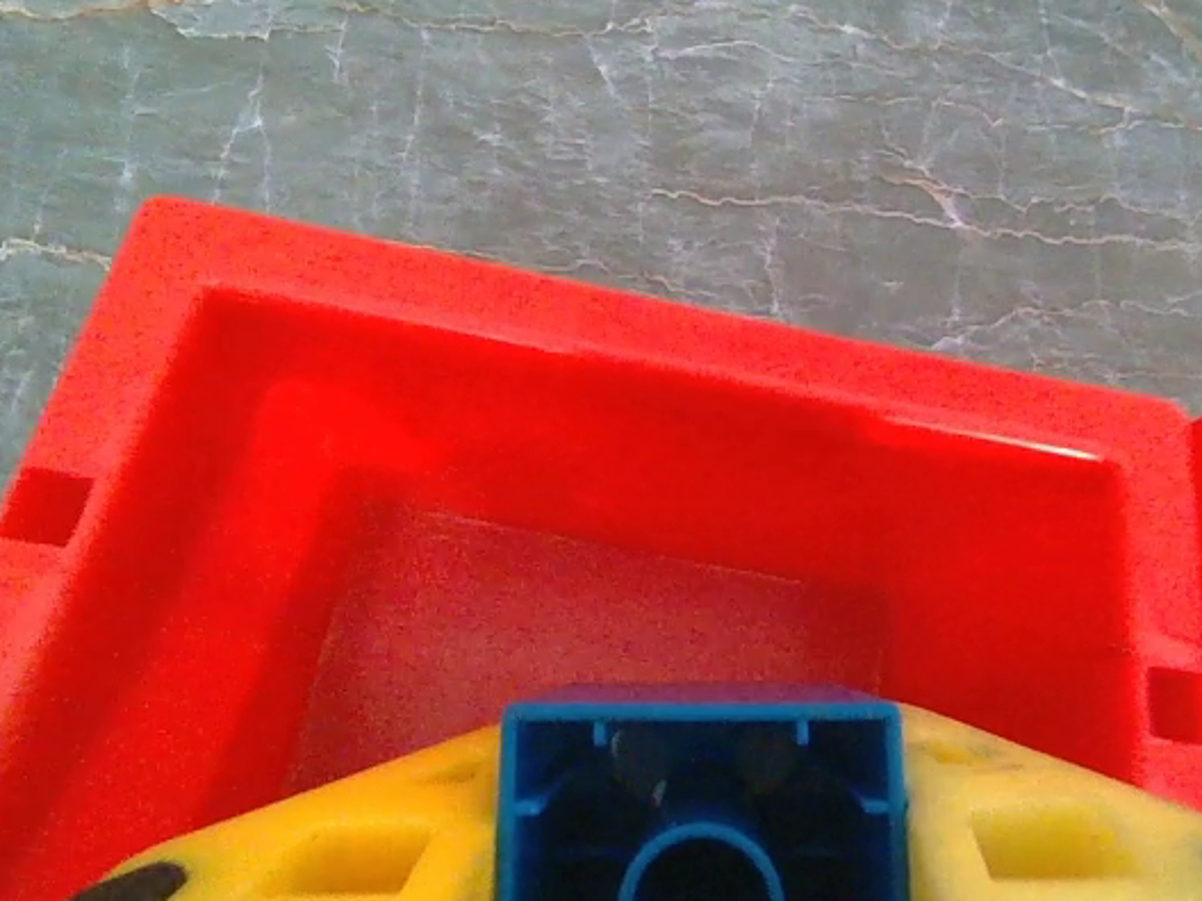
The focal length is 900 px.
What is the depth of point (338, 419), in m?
0.118
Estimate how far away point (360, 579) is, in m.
0.154
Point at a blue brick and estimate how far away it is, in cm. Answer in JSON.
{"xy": [702, 756], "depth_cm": 8.3}
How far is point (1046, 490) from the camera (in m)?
0.107
